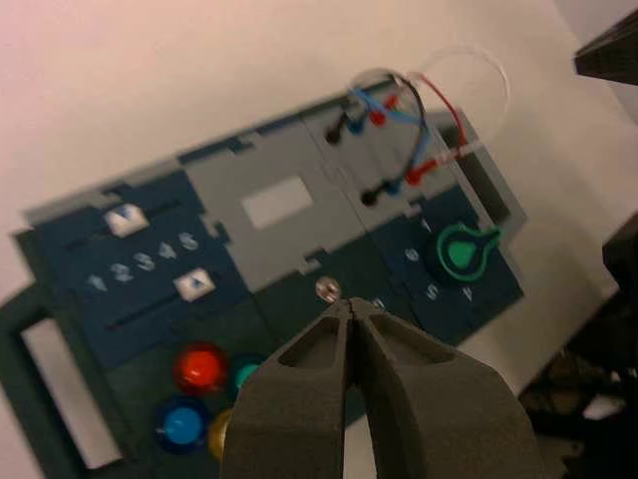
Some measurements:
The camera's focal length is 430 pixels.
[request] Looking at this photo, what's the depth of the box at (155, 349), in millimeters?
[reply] 267 mm
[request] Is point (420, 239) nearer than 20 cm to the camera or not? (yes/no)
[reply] no
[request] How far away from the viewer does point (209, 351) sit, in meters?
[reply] 0.270 m
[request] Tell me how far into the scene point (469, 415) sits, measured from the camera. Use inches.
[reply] 2.8 in
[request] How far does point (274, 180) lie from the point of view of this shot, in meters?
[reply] 0.320 m
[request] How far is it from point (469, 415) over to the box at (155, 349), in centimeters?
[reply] 23.6 cm
